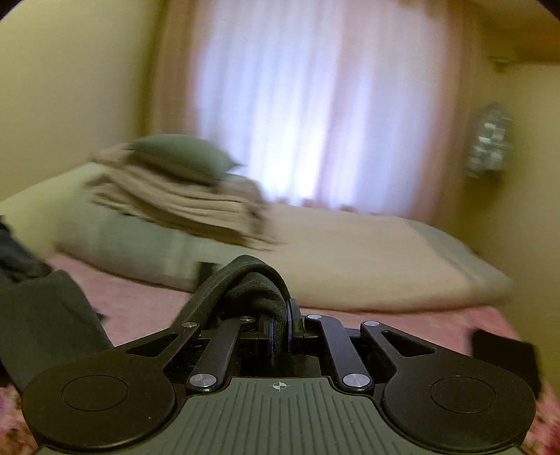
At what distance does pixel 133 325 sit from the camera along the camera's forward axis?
22.86 inches

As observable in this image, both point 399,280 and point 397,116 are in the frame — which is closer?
point 399,280

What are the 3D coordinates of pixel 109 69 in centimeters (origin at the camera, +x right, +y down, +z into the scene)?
(-91.4, -96.2, 99.3)

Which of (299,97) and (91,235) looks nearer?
(91,235)

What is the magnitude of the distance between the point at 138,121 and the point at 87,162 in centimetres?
56.9

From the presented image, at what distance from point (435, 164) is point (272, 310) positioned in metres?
2.058

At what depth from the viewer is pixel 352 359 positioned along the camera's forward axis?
0.066 metres

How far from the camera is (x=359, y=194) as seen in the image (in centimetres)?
178.7

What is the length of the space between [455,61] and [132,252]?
2.422 m

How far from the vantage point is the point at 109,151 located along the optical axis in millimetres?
769

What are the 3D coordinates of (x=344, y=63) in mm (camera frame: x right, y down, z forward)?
(477, -1212, 1415)

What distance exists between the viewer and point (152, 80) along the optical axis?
4.638ft

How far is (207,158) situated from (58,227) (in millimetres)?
645

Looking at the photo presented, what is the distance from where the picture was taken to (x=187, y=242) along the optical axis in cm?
74.8

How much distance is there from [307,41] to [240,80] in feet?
1.748

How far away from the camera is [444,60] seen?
51.61 inches

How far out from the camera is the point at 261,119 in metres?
1.591

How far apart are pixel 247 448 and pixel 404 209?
80.37 inches

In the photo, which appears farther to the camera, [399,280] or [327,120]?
[327,120]

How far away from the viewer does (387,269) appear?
78.5 cm

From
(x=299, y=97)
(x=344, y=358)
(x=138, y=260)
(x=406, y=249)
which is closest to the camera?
(x=344, y=358)

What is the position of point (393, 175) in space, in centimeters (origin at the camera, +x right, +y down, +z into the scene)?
(86.3, -48.3, 170.5)

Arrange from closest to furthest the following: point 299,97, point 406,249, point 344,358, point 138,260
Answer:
point 344,358 < point 138,260 < point 406,249 < point 299,97
